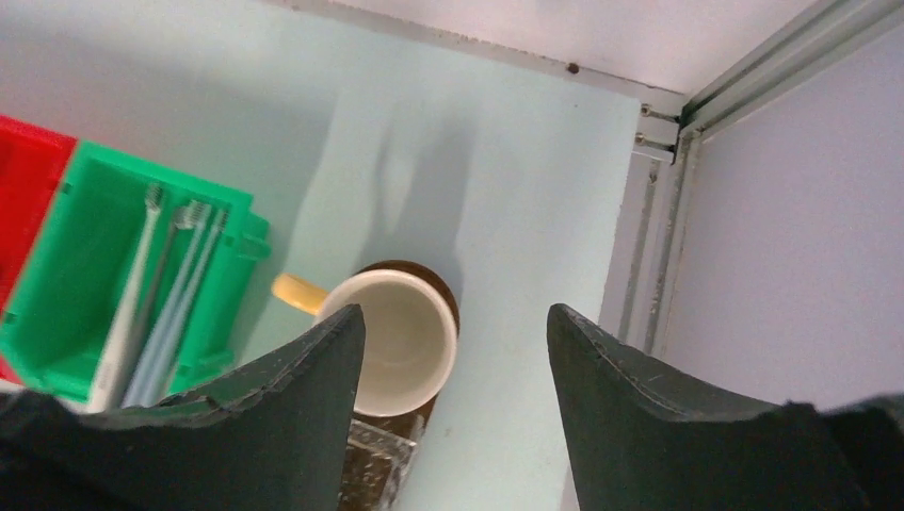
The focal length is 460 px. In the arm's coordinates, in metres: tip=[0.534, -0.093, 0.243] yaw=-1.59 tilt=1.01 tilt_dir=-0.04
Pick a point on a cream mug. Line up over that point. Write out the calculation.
Cream mug: at (403, 297)
Going straight down, the gripper lands at: (447, 311)
Offset right in the picture ≈ -0.026 m
Offset up in the picture ≈ 0.008 m
Picture right, in the arm's axes = (cos(yaw), sin(yaw)) = (cos(-1.59), sin(-1.59)) = (-0.019, -1.000)
Picture up, in the arm's axes = (-sin(yaw), cos(yaw)) = (1.000, -0.019)
Move = offset right × picture right + offset up × picture up = -0.026 × (-0.019, -1.000) + 0.008 × (1.000, -0.019) = (0.008, 0.026) m
New position = tip + move = (0.534, -0.093) + (0.008, 0.026) = (0.542, -0.067) m
Length of the move = √(0.008² + 0.026²) = 0.027 m
Already lined up (within 0.02 m)? 0.027 ≥ 0.02, so no
